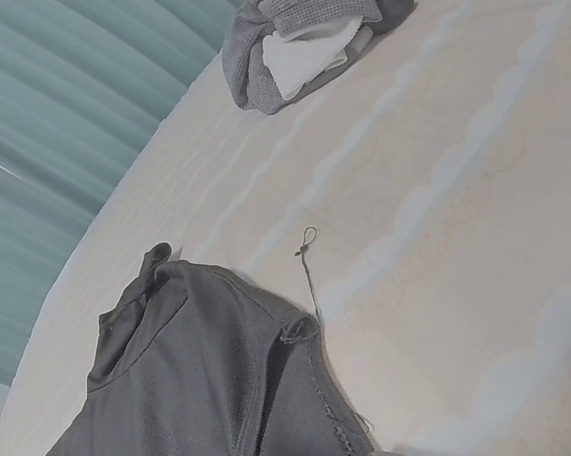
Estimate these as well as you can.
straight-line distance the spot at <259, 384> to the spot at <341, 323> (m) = 0.046
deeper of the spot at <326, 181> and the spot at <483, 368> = spot at <326, 181>
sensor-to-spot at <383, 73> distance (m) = 0.239
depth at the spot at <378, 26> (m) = 0.269
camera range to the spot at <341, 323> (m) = 0.141
